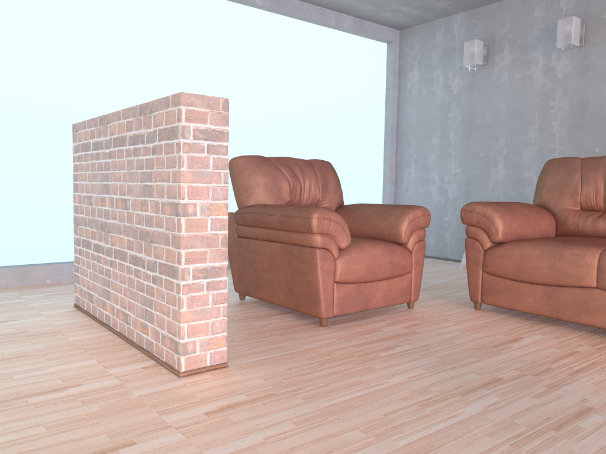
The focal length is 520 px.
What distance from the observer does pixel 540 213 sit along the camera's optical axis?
3370mm

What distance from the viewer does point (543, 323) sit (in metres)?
2.89

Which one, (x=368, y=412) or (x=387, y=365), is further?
(x=387, y=365)

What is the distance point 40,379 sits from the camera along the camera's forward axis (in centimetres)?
192

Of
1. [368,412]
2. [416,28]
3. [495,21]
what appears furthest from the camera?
[416,28]

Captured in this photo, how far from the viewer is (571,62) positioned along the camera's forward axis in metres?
4.36

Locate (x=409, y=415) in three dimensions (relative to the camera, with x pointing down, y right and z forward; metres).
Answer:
(0.60, 0.34, 1.68)

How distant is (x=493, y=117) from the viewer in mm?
4938

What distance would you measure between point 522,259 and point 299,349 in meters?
1.39

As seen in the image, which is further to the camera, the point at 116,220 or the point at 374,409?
the point at 116,220

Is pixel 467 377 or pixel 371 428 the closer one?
pixel 371 428

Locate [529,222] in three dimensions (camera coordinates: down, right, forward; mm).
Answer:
(-27, 1391, 3216)

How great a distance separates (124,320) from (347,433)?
1312 mm

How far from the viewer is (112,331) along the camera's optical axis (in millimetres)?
2551

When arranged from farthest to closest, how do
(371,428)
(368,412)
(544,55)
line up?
(544,55) → (368,412) → (371,428)

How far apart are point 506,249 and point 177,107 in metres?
2.01

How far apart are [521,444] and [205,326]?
1153mm

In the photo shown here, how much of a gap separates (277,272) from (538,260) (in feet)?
4.64

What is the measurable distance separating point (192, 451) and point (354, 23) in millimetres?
4846

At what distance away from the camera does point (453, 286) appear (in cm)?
394

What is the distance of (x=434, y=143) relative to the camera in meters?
5.48

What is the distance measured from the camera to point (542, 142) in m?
4.57

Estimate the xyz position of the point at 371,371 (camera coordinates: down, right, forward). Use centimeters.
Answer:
(57, 27, 207)
